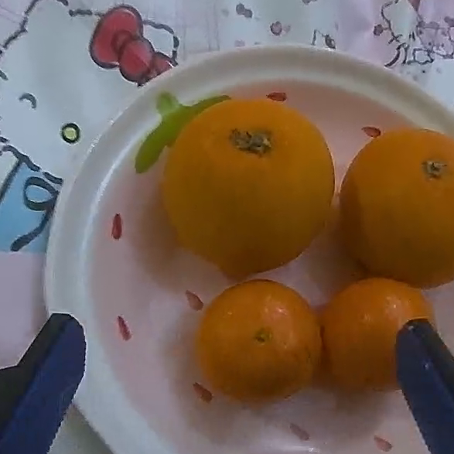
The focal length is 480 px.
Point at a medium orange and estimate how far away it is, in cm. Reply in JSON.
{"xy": [258, 338], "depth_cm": 14.7}
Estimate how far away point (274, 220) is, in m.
0.15
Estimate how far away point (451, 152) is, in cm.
16.4
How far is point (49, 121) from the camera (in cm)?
19.2
